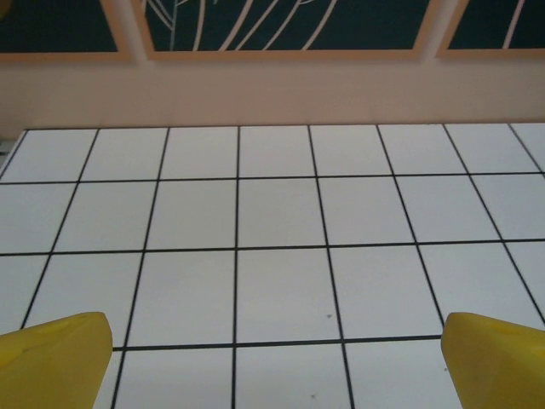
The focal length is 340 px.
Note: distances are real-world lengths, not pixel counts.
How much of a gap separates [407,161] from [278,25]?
0.235 metres

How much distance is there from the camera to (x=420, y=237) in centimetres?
37.8

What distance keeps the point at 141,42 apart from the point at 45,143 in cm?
20.5

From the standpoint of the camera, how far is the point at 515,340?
0.073m

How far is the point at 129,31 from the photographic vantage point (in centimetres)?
37.2

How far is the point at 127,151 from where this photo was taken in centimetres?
45.1

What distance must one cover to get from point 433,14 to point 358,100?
5.00 inches

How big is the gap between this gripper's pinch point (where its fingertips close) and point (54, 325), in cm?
5.6

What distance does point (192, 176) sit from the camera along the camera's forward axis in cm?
42.6

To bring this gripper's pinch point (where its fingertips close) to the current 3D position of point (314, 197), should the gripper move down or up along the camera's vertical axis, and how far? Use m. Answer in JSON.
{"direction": "up", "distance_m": 0.045}

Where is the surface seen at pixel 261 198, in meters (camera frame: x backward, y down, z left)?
(-0.407, -0.010, 0.011)

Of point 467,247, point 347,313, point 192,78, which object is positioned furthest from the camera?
point 192,78

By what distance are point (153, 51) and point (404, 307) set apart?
39.4 cm

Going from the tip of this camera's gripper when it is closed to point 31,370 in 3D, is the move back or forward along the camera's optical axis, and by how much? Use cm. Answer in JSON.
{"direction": "back", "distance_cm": 2.9}

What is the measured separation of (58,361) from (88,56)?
0.417 meters

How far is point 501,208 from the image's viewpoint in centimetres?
40.4

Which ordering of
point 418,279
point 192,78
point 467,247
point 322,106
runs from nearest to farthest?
point 418,279, point 467,247, point 192,78, point 322,106

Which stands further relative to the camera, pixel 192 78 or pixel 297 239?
pixel 192 78

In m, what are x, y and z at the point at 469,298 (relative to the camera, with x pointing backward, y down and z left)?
(-0.336, 0.093, -0.200)

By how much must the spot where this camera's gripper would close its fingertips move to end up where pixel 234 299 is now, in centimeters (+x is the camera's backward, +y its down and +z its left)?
(-23.9, 5.8, 3.7)

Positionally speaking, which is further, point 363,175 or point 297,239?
point 363,175

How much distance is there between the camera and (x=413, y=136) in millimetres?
474

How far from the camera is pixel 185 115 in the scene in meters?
0.464

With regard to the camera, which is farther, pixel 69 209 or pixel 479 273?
pixel 69 209

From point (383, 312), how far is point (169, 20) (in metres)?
0.379

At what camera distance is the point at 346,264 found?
357 millimetres

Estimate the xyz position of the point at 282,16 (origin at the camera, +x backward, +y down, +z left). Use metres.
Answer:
(-0.367, -0.208, -0.012)
